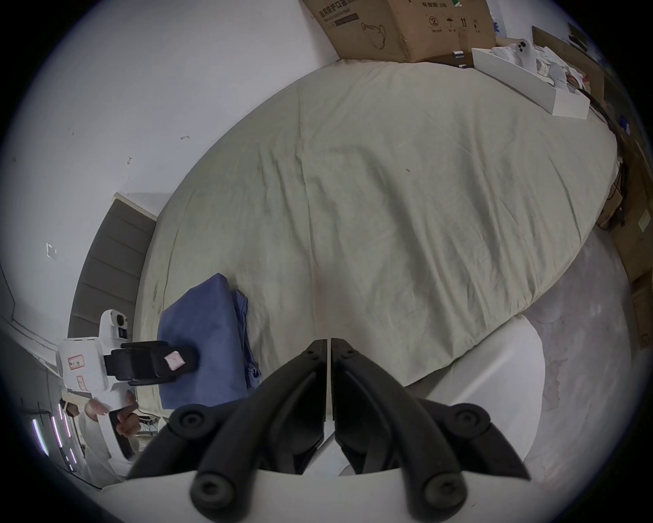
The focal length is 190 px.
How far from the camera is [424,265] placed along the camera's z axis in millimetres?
156

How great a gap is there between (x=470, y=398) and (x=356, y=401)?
114 mm

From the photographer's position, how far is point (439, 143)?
0.634 ft

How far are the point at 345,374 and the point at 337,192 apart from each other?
20.9 centimetres

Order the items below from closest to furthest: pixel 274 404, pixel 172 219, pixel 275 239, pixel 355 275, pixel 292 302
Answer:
pixel 274 404, pixel 355 275, pixel 292 302, pixel 275 239, pixel 172 219

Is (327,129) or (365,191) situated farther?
(327,129)

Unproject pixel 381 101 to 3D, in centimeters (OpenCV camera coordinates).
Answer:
(10.7, -31.2, 28.3)

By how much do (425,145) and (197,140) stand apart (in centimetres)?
114.7

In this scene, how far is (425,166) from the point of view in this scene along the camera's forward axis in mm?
191

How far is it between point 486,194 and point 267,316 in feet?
0.906

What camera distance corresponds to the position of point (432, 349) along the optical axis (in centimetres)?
13.4

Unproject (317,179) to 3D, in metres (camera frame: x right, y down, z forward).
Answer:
(-0.012, -0.117, 0.259)

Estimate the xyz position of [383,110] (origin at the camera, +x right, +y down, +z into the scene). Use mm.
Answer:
(102, -272, 268)

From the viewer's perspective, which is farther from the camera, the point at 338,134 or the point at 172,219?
the point at 172,219

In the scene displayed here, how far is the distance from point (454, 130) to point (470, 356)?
10.90 inches

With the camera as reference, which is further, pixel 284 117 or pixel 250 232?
pixel 284 117

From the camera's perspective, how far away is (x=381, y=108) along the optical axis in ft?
0.892

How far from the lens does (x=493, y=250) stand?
0.130m

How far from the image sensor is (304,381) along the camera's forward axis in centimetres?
6.6

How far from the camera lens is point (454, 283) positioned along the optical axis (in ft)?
0.456

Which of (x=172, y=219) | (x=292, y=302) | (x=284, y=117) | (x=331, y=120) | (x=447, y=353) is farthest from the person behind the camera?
(x=172, y=219)

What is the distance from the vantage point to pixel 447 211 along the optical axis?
162mm

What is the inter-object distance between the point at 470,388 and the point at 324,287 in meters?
0.164
